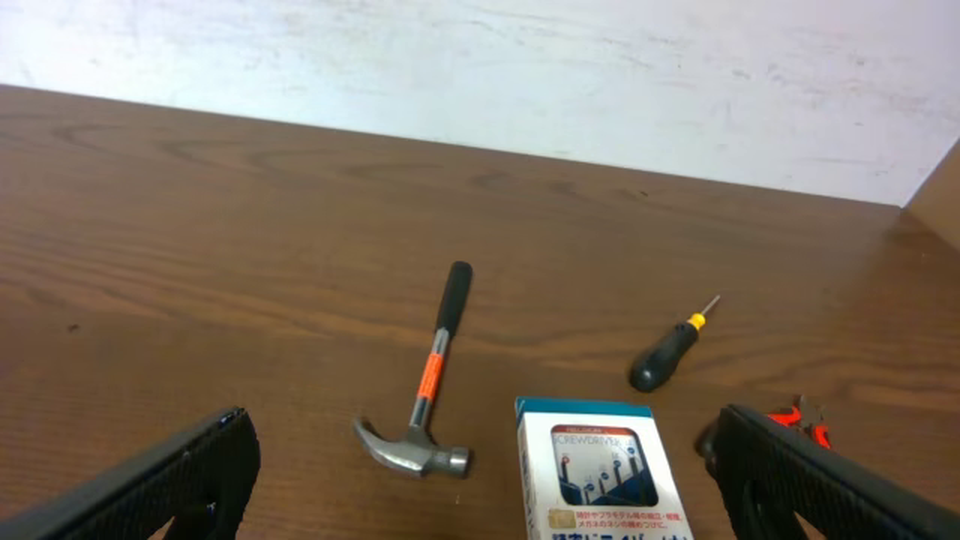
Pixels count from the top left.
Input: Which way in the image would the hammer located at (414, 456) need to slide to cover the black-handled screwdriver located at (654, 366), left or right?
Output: right
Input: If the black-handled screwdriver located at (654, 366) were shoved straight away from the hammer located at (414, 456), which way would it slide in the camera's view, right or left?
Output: right
